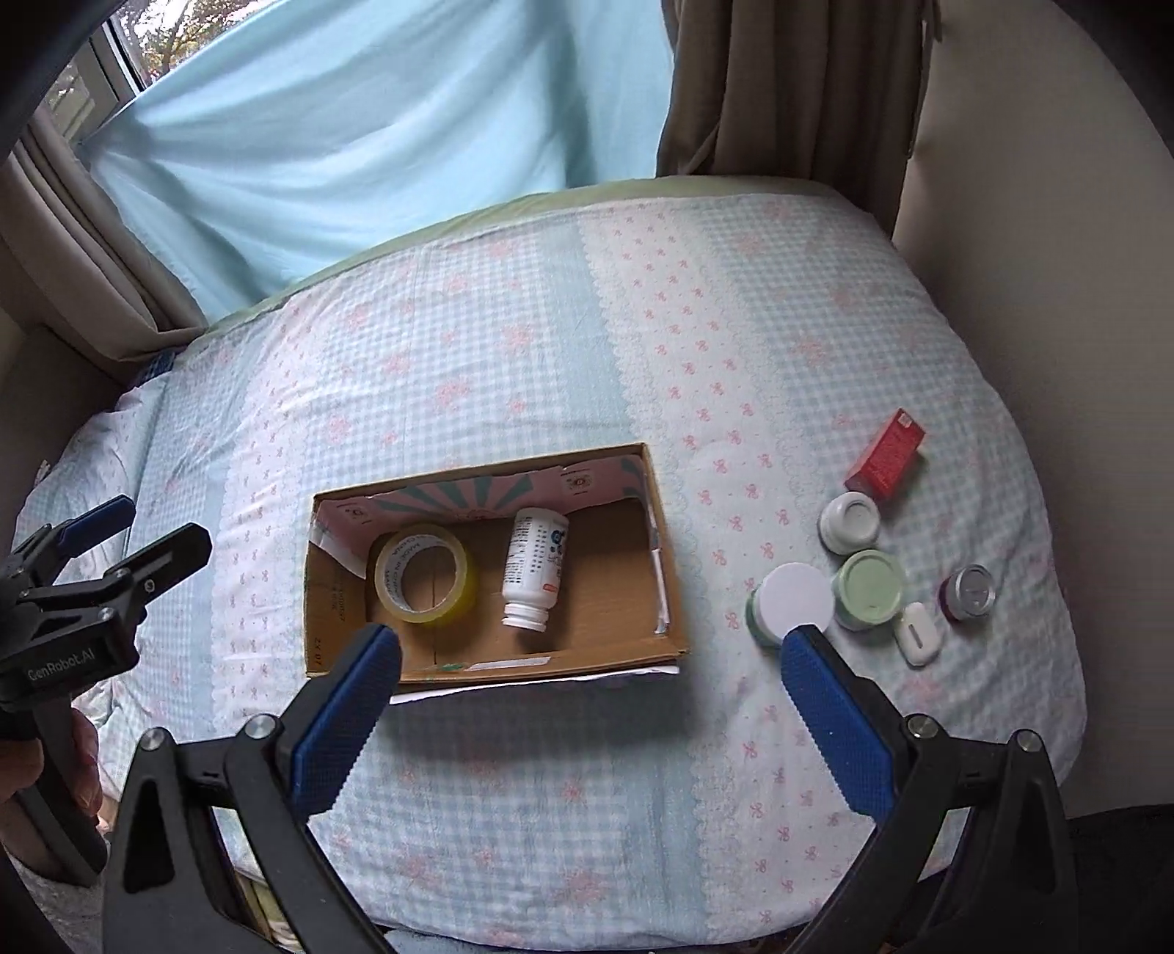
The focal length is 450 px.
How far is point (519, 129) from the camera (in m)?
0.67
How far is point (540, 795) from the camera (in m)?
0.34
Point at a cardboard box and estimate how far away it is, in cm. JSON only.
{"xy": [617, 610], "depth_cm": 39.6}
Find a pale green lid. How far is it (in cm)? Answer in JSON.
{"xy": [870, 581], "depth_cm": 33.8}
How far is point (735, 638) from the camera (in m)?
0.37
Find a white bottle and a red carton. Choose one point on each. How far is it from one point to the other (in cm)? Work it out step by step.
White bottle: pixel (532, 581), depth ~ 37.3 cm
Red carton: pixel (874, 475), depth ~ 36.7 cm
Offset in the image plane ~ 33.3 cm
Depth offset = 37.3 - 36.7 = 0.6 cm
Distance = sqrt(offset in the image plane**2 + depth offset**2) = sqrt(33.3**2 + 0.6**2) = 33.3 cm
